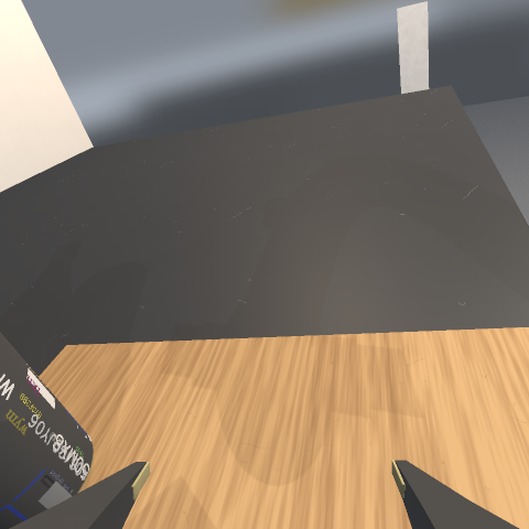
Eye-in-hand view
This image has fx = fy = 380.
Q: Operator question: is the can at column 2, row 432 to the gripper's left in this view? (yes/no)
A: yes
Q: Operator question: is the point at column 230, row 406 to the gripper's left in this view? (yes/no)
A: yes
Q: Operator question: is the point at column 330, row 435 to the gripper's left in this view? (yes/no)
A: no
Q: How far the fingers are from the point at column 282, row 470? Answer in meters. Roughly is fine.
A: Looks like 0.06m.
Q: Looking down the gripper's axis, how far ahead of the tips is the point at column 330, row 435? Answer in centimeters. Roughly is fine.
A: 6cm.
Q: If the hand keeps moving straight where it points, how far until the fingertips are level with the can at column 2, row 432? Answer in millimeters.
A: Roughly 28mm.
